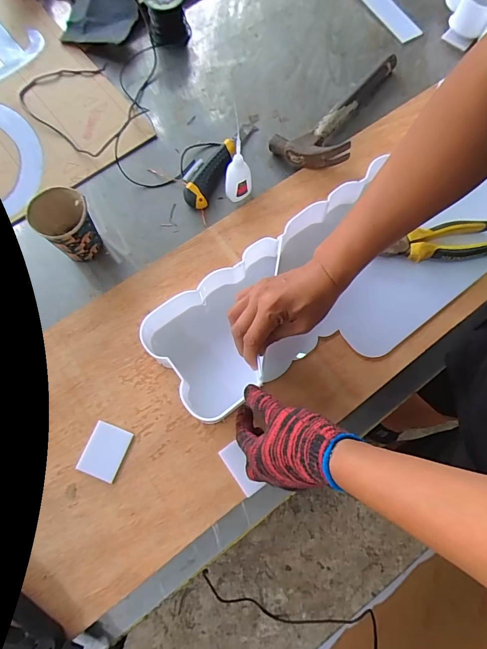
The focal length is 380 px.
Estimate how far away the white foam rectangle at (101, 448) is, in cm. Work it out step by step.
Edge pixels: (117, 426), (93, 477)
Real size ≈ 7.1 cm
Size in pixels = √((117 − 93)² + (477 − 426)²) = 56 px
Distance = focal length × real size ÷ size in pixels = 380 × 7.1 ÷ 56 = 48.2 cm
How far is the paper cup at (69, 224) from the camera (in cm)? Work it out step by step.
Edge pixels: (35, 196), (102, 248)
Real size ≈ 12.0 cm
Size in pixels = √((102 − 35)² + (248 − 196)²) = 85 px
Distance = focal length × real size ÷ size in pixels = 380 × 12.0 ÷ 85 = 53.6 cm
